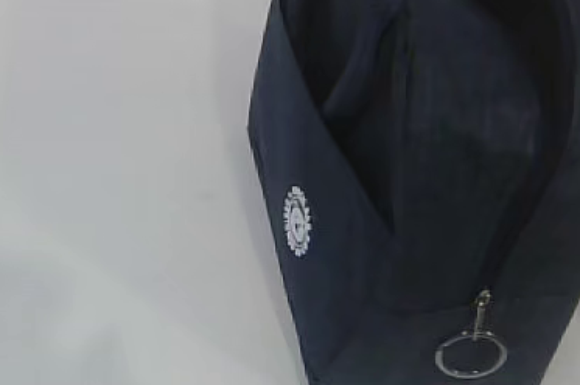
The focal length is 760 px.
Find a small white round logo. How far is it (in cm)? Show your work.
Position in the image: (294, 205)
Edge pixels: (292, 186), (302, 256)
Apparent size = √((302 - 292)² + (256 - 186)²) = 71 px
True size ≈ 3.3 cm
Distance = focal length × true size / apparent size = 760 × 3.3 / 71 = 35.3 cm
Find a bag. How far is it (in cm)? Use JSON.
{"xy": [471, 95], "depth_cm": 25.8}
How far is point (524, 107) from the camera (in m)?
0.26
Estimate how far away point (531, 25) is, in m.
0.27
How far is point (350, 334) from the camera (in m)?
0.32
